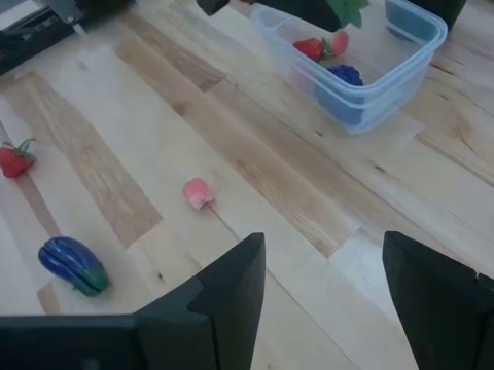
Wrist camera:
In gripper-forward terms, how far away is the red strawberry at (14, 158) from the tips? A rough figure will do. Reply in plain English.
Around 269 mm to go.
Checking alignment with the red strawberry at (14, 158): does the arm go left or right? Reply in plain English.
My answer: left.
